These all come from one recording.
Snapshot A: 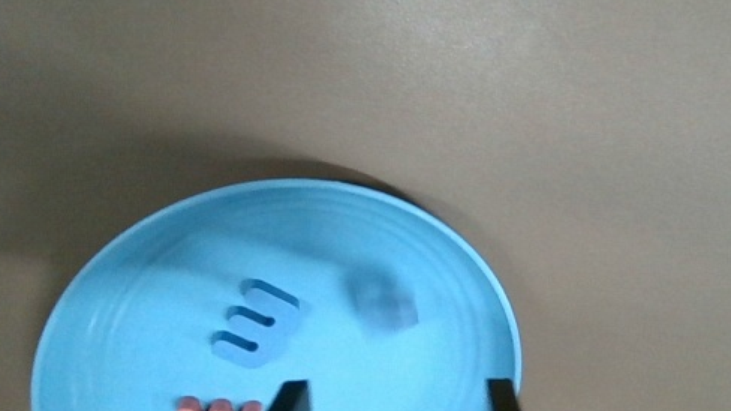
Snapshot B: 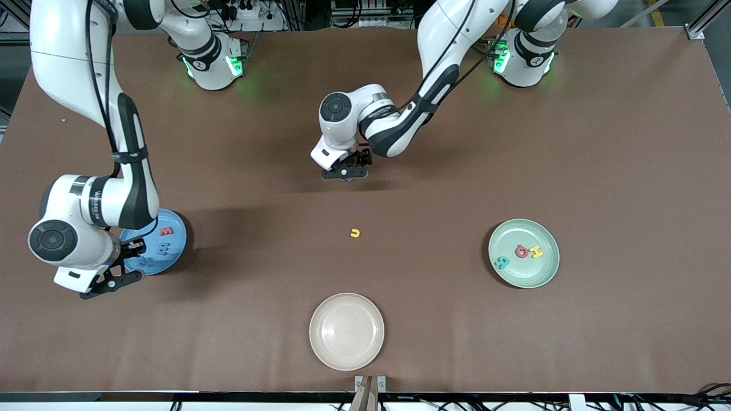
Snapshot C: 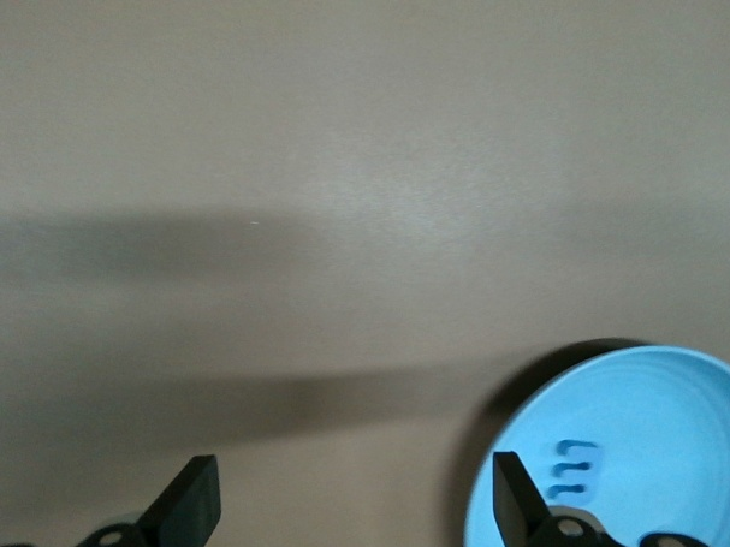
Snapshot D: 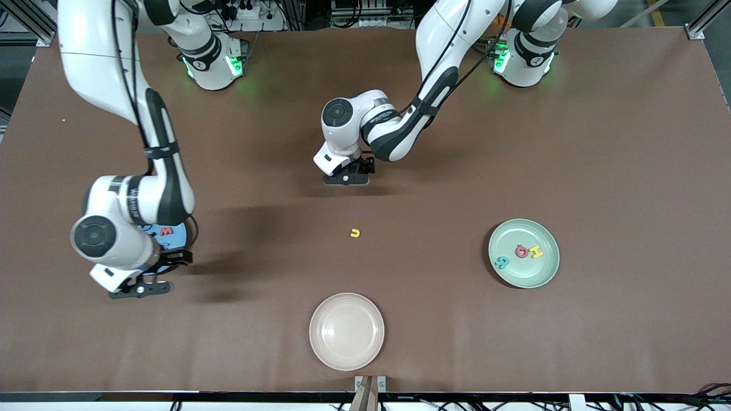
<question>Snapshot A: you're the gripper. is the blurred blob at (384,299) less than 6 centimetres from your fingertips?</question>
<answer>Nope</answer>
